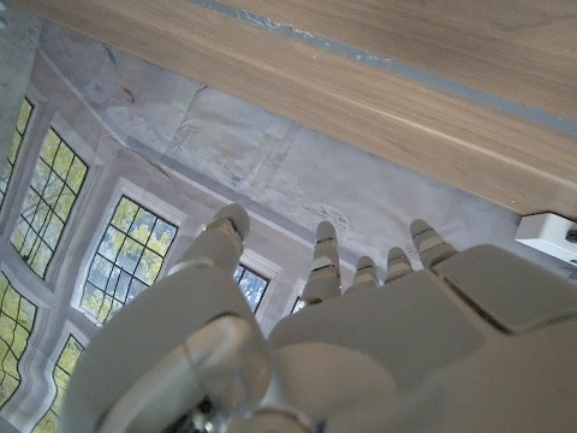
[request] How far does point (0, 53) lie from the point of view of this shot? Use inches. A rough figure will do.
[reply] 30in
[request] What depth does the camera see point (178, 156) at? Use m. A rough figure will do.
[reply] 0.63m
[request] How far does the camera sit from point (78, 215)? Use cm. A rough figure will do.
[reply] 69cm
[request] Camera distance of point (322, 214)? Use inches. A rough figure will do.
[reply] 21in
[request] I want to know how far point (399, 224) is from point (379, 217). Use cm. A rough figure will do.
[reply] 4cm
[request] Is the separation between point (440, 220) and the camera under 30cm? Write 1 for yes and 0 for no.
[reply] 0
